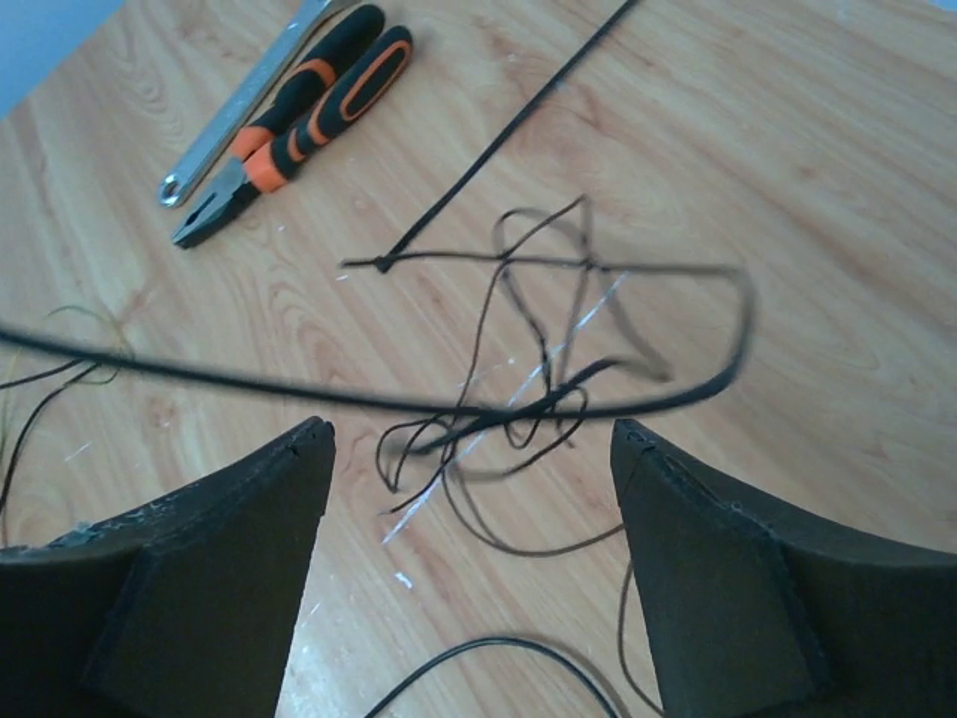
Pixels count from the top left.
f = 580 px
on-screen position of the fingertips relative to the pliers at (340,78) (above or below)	Below.
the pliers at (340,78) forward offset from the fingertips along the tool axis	12 in.
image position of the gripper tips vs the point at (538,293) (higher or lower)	Lower.
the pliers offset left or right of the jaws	3 in to the left.
